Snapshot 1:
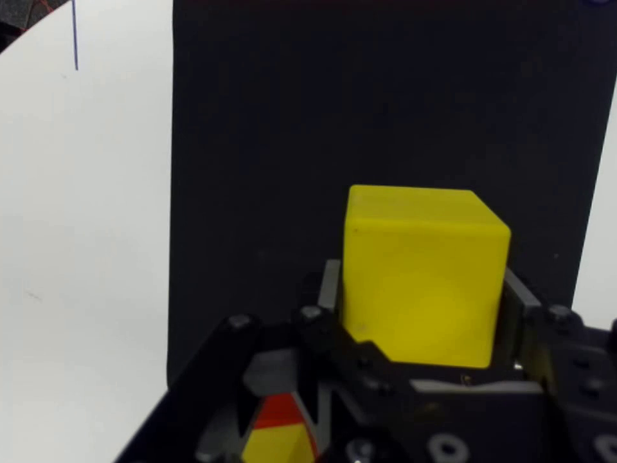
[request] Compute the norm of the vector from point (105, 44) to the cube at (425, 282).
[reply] I'd say 41.4 cm.
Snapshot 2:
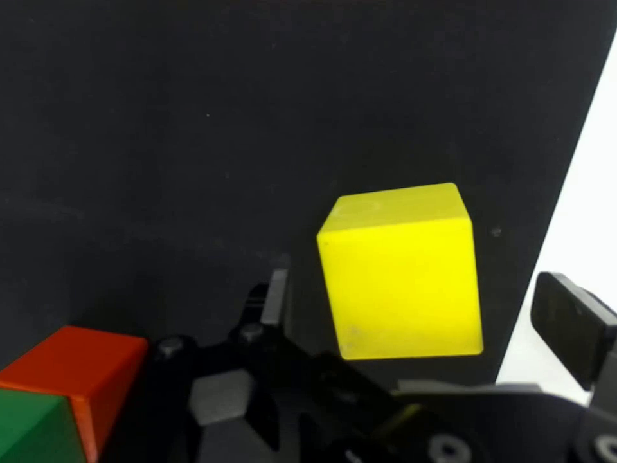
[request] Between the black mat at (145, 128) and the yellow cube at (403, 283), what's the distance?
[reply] They're about 13.4 cm apart.
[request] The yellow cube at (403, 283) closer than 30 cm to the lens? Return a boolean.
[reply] True
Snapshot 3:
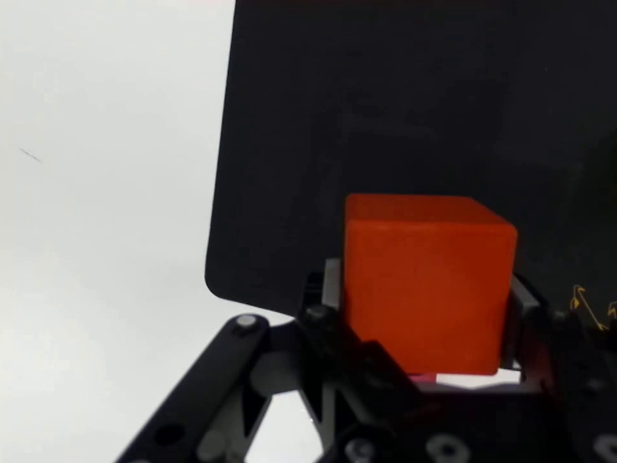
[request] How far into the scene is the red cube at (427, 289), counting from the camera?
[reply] It's 14.1 cm away.
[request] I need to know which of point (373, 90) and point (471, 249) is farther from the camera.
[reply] Point (373, 90) is the farther one.
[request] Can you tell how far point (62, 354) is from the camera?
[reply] It's roughly 43.6 cm from the lens.
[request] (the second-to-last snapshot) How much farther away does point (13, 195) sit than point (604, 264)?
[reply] 4.9 cm more distance.
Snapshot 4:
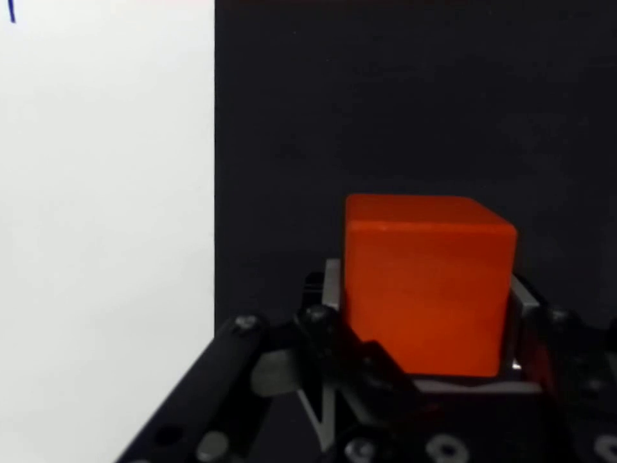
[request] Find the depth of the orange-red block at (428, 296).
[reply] Roughly 14.1 cm.
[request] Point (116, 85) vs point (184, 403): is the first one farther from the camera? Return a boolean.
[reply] True
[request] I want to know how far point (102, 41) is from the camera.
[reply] I'd say 22.9 cm.
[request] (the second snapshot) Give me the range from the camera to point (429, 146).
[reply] Its depth is about 17.6 cm.
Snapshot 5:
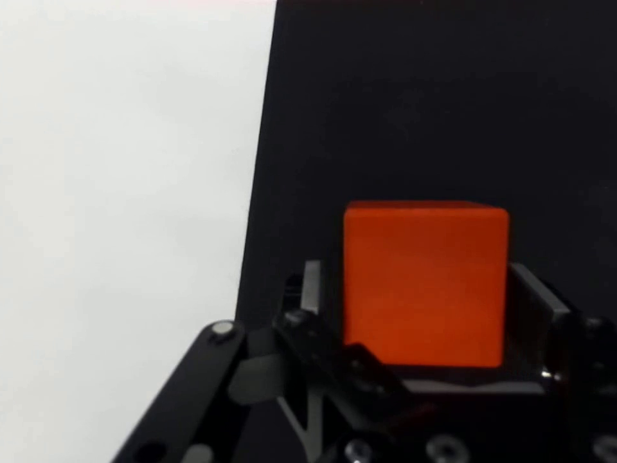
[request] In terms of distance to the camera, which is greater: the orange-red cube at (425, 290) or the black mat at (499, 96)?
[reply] The black mat is the more distant one.
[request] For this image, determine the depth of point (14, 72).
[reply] 19.6 cm or so.
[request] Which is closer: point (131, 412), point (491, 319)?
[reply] I'd say point (491, 319).
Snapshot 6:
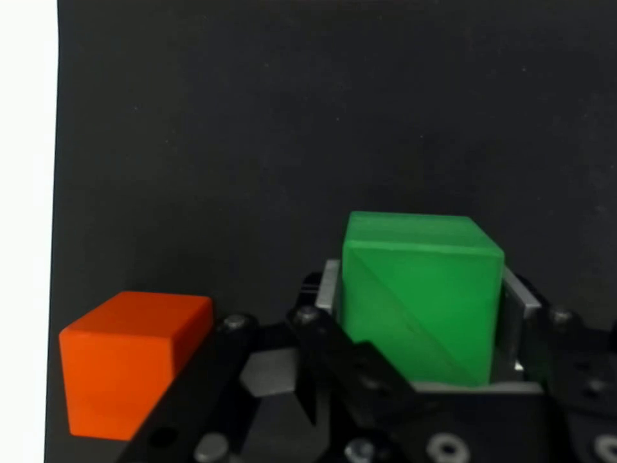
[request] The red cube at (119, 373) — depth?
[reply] Close to 18.5 cm.
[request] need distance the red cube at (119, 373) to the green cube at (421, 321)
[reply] approx 12.6 cm
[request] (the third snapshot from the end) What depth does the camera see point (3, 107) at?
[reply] 23.8 cm, roughly.
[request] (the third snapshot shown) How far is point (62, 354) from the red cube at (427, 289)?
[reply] It comes to 41.7 cm.
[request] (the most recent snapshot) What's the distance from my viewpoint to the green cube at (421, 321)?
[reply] Close to 14.2 cm.
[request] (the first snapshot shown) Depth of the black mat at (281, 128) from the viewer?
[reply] About 39.7 cm.
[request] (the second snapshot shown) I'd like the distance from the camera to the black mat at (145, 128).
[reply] About 20.0 cm from the camera.
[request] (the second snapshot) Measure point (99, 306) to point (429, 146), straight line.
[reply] The distance is about 18.7 cm.
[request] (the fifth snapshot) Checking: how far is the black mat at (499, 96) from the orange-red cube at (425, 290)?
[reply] Roughly 9.1 cm.
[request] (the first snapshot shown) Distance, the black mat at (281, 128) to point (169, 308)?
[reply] approx 21.6 cm
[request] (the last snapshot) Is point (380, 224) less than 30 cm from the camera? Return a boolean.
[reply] True
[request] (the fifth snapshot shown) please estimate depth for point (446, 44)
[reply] Maybe 17.3 cm.
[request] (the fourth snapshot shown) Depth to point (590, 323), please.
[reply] Approximately 23.1 cm.
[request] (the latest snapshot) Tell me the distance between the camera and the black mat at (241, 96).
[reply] It's about 20.5 cm away.
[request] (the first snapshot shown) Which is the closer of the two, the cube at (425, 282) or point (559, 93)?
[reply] The cube at (425, 282).
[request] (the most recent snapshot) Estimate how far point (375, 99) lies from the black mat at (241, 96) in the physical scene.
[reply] They're about 6.1 cm apart.
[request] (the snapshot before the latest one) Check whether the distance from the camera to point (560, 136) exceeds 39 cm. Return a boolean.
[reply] False
